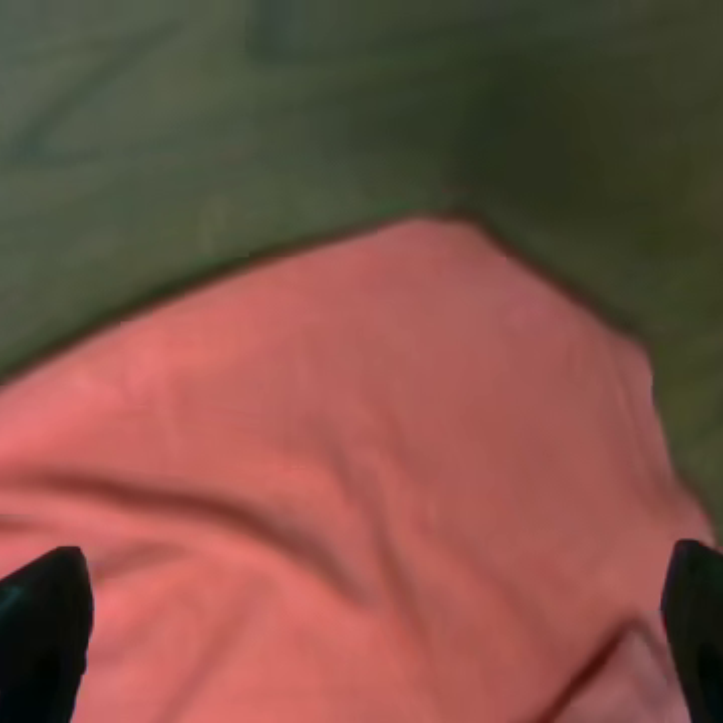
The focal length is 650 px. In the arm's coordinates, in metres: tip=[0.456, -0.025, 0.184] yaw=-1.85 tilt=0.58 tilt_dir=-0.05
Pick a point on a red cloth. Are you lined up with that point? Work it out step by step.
Red cloth: pixel (336, 501)
Where the gripper would land: (440, 498)
Offset right in the image ≈ -0.045 m
Offset up in the image ≈ -0.002 m
Image right, in the arm's axes = (cos(yaw), sin(yaw)) = (cos(-1.85), sin(-1.85)) = (-0.276, -0.961)
Image up, in the arm's axes = (-sin(yaw), cos(yaw)) = (0.961, -0.276)
Move = offset right × image right + offset up × image up = -0.045 × (-0.276, -0.961) + (-0.002) × (0.961, -0.276) = (0.010, 0.044) m
Target = tip + move = (0.456, -0.025) + (0.010, 0.044) = (0.466, 0.019) m
Length of the move = √(0.010² + 0.044²) = 0.045 m
Lined up (within 0.02 m)? 0.045 ≥ 0.02, so no
